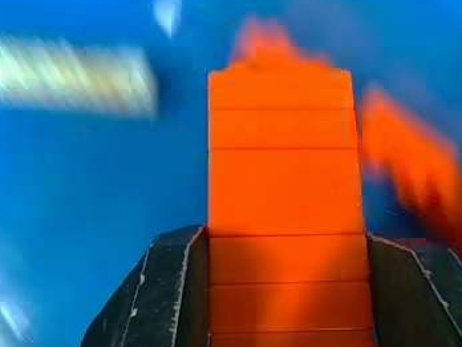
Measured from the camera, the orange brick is 11 cm away.
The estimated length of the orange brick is 3 cm.
